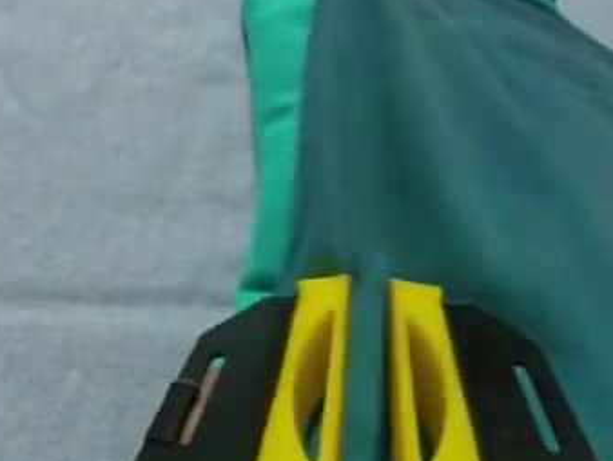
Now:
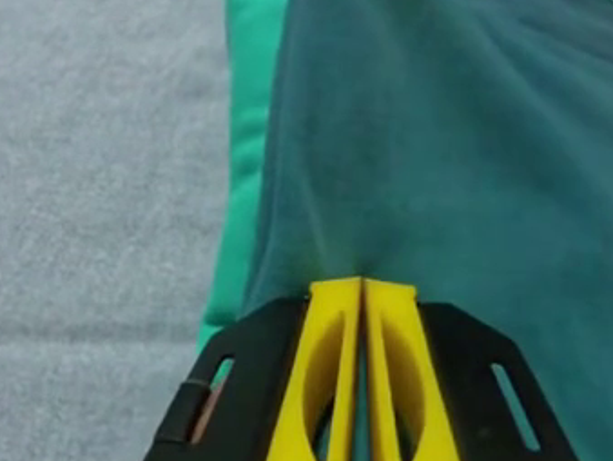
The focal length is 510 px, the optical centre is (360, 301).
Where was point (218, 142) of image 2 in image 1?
[241, 127]
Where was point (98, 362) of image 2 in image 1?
[134, 326]
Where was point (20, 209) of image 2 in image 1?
[47, 177]
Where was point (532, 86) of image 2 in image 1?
[509, 94]
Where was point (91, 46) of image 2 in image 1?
[111, 28]
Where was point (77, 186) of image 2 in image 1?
[105, 157]
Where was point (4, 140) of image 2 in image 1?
[27, 110]
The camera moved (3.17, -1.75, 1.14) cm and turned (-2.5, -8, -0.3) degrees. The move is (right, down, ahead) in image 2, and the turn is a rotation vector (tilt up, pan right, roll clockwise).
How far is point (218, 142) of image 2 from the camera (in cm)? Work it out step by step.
In image 1: (241, 127)
Lens distortion: too large to triangulate
Depth by eye ≈ 17.4 cm
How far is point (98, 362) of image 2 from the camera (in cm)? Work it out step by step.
In image 1: (134, 326)
Lens distortion: too large to triangulate
Depth by eye ≈ 14.2 cm
